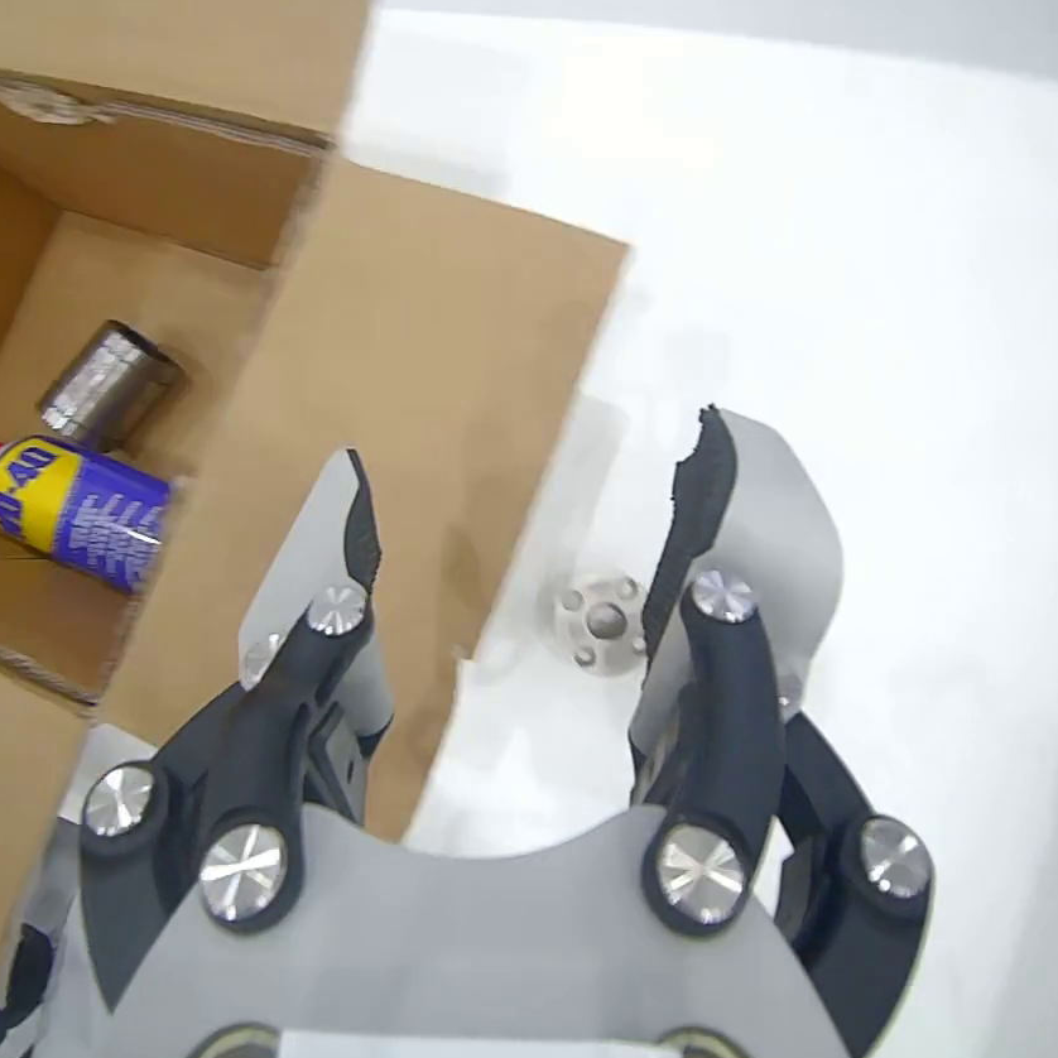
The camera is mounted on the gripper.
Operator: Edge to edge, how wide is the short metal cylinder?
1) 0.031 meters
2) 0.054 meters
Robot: 2)
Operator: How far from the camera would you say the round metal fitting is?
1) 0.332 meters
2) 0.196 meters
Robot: 1)
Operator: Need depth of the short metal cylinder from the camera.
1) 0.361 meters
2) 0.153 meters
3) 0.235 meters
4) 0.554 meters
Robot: 1)
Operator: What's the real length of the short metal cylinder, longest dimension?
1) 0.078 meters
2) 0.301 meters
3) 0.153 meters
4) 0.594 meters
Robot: 1)
